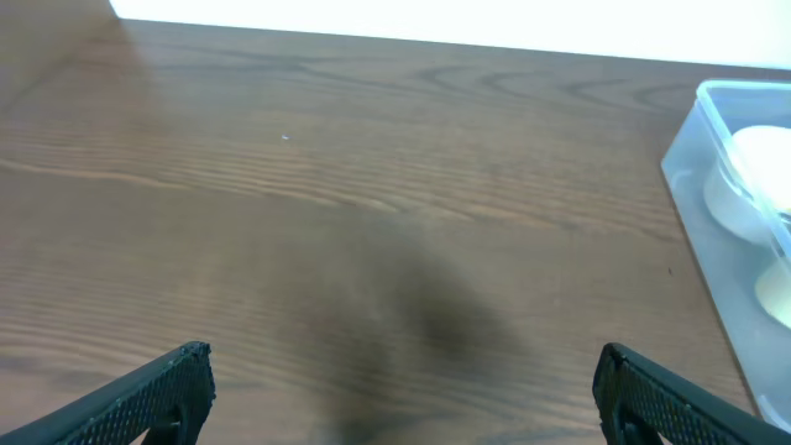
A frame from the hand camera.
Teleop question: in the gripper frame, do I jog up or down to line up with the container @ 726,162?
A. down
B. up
A. down
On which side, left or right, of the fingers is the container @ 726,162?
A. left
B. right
B. right
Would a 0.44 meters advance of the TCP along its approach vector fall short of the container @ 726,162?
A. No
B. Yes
A. No
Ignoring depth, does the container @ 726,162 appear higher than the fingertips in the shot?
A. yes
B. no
A. yes
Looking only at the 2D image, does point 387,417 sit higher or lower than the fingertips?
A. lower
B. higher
A. lower
